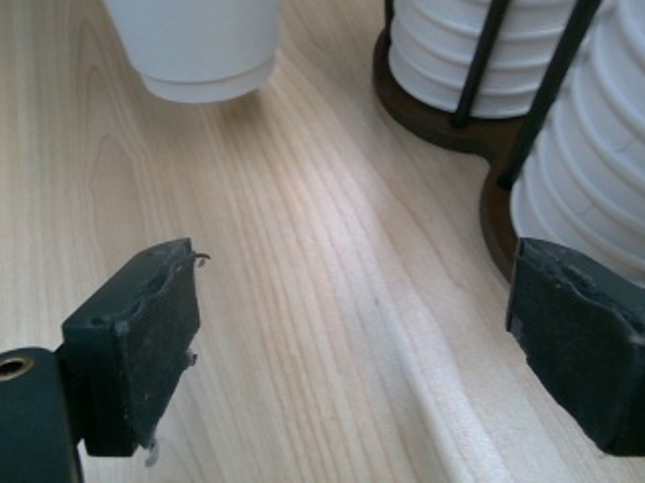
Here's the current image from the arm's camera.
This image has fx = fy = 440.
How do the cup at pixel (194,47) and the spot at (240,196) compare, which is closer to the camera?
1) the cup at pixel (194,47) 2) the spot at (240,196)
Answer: 1)
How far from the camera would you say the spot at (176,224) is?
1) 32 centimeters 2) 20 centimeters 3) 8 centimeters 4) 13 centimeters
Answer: 2)
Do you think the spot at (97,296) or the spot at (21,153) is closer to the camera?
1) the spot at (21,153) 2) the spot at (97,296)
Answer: 2)
